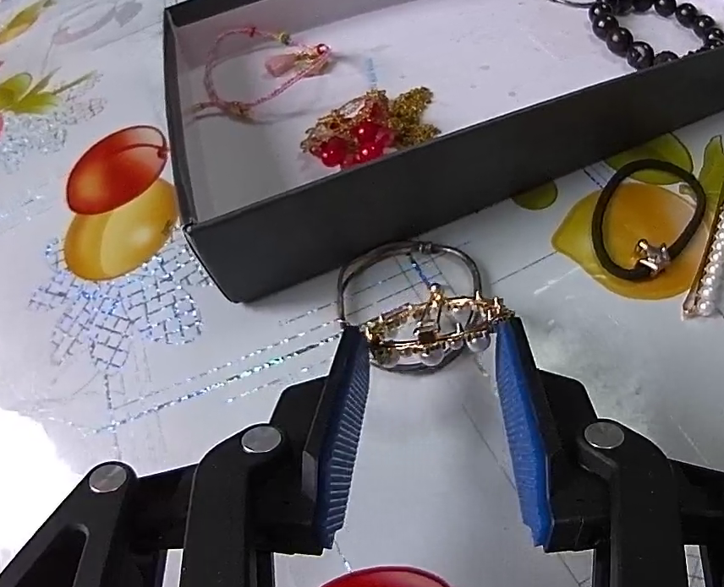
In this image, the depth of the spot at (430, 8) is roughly 26.1 cm.
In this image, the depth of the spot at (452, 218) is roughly 17.6 cm.
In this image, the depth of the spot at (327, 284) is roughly 17.2 cm.
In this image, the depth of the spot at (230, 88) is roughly 23.9 cm.
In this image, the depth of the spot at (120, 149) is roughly 23.1 cm.
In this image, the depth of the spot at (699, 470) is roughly 7.0 cm.
